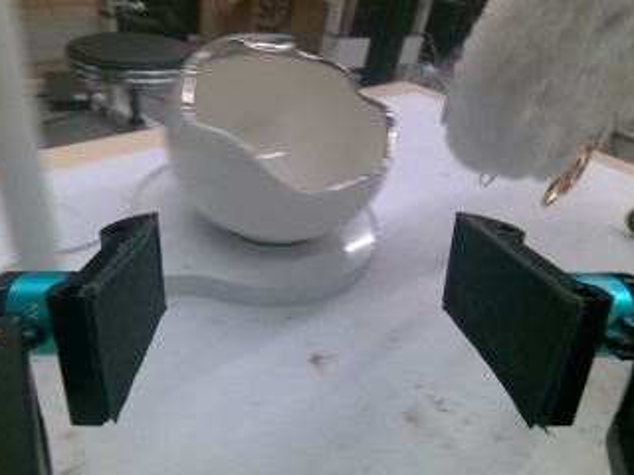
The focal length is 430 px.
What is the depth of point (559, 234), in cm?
35.7
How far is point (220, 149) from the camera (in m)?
0.21
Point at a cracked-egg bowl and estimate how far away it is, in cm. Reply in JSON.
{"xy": [284, 149], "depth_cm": 31.4}
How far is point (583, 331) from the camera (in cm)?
6.8
